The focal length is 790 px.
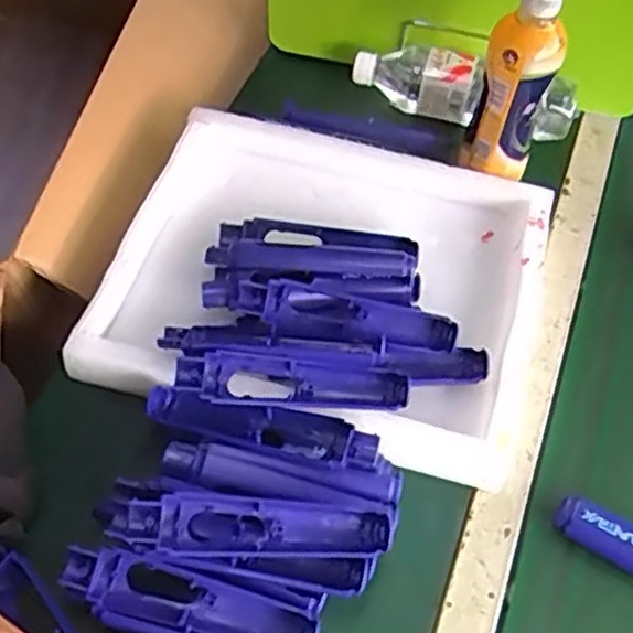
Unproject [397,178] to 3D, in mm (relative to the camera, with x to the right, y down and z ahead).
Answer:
(78, -134, 756)

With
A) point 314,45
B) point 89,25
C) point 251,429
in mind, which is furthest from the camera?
point 89,25

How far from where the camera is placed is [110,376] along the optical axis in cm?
63.3

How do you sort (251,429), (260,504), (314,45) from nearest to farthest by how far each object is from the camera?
1. (260,504)
2. (251,429)
3. (314,45)

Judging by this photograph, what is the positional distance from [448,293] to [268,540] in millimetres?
291

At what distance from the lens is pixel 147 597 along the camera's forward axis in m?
0.544

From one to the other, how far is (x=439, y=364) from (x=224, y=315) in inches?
7.23

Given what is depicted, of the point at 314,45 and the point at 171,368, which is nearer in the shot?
the point at 171,368

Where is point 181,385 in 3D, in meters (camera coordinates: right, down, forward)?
(-0.102, 0.052, 0.602)

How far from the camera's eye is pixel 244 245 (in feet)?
2.210

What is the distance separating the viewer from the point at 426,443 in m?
0.609

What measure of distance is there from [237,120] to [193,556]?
1.406ft

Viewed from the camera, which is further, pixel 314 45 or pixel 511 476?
pixel 314 45

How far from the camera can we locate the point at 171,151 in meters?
0.755

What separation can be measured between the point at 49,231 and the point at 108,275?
67 millimetres

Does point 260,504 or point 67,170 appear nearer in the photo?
point 260,504

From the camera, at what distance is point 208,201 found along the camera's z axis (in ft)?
2.452

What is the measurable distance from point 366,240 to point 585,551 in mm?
304

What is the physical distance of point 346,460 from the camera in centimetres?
58.3

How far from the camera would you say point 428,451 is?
611 millimetres

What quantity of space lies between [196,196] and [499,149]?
0.288 meters

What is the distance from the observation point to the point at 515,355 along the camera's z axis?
26.33 inches

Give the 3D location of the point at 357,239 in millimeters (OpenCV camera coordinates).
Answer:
(36, -67, 685)
